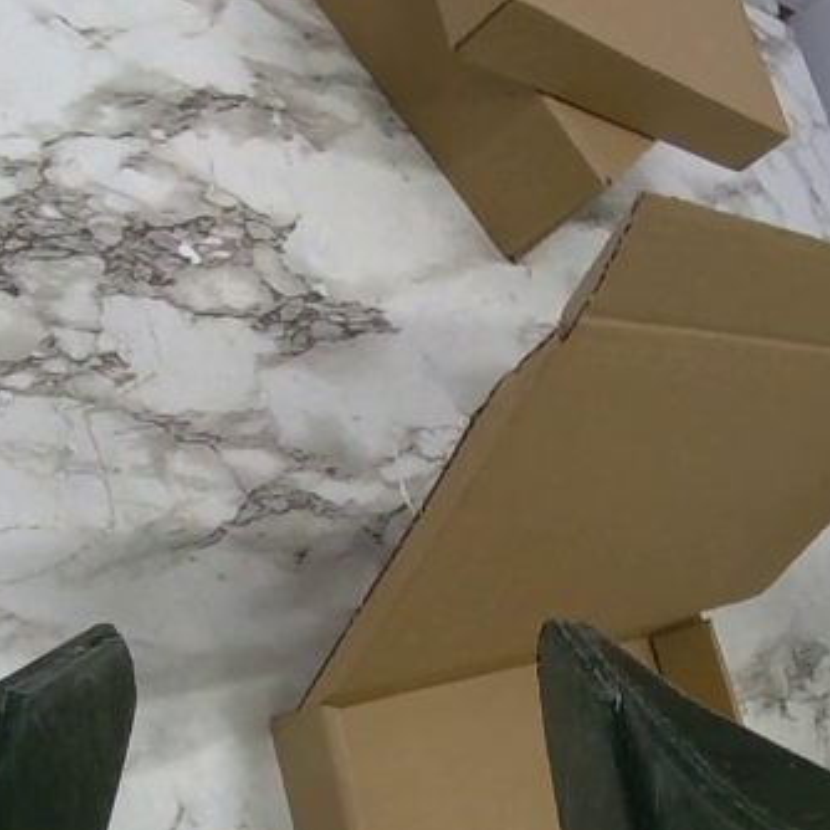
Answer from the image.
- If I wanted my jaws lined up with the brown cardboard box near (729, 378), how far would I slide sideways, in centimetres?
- Should be 10.1 centimetres right.
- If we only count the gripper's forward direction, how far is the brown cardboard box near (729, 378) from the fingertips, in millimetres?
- The brown cardboard box near (729, 378) is 113 millimetres ahead.
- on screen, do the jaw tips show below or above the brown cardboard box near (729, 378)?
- The jaw tips appear below the brown cardboard box near (729, 378) in the photo.
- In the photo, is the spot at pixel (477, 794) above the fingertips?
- No.
